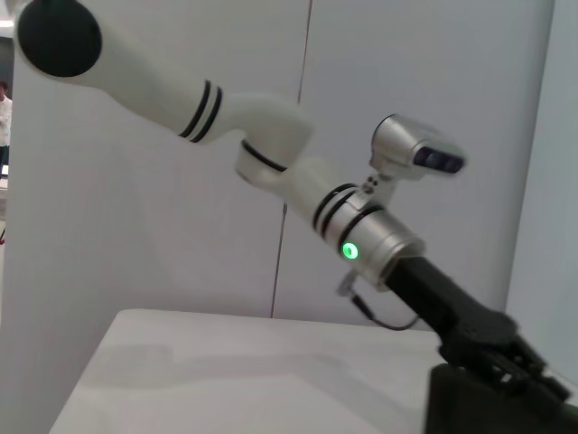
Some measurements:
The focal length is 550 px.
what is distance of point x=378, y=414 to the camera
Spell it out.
Twenty-one inches.
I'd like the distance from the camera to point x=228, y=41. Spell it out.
Twenty-eight inches.
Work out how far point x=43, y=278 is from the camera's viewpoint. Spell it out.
Twenty-eight inches.
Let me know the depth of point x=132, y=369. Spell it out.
Twenty-two inches.
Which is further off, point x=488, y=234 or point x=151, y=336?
Point x=488, y=234.
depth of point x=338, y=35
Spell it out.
Twenty-nine inches.
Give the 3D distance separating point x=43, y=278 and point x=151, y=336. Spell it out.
Seven inches.
